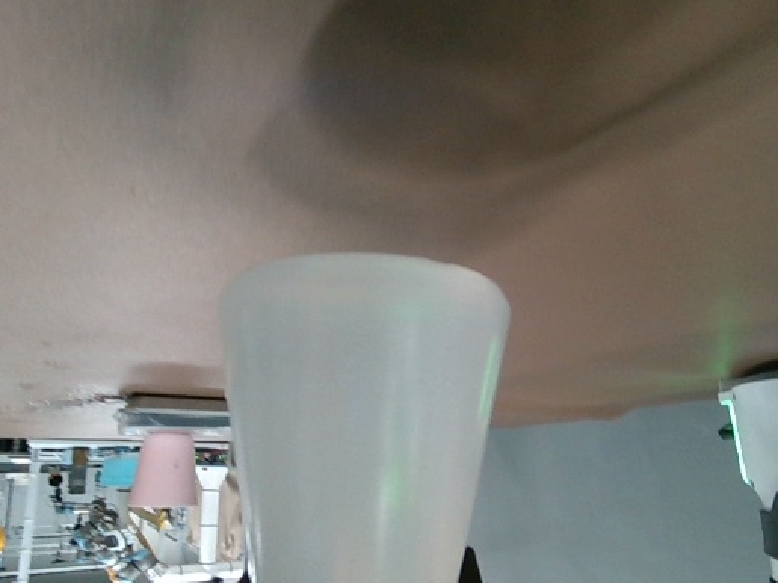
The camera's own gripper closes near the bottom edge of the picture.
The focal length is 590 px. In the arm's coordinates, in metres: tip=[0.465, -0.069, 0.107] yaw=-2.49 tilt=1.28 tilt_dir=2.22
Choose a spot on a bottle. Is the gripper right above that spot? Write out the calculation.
Bottle: at (364, 449)
Where the gripper would land: (374, 210)
Offset right in the picture: about 0.002 m
Offset up in the picture: about 0.054 m (as if seen from straight overhead; perspective puts the point's pixel below the landing spot)
Picture right, in the arm's axes = (cos(yaw), sin(yaw)) = (cos(-2.49), sin(-2.49)) = (-0.795, -0.606)
Picture up, in the arm's axes = (-sin(yaw), cos(yaw)) = (0.606, -0.795)
Move = offset right * picture right + offset up * picture up = 0.002 * (-0.795, -0.606) + 0.054 * (0.606, -0.795) = (0.031, -0.044) m
Goal = tip + move = (0.465, -0.069) + (0.031, -0.044) = (0.496, -0.113) m
Length of the move = sqrt(0.031^2 + (-0.044)^2) = 0.054 m
Lined up (within 0.02 m)? 0.054 >= 0.02, so no
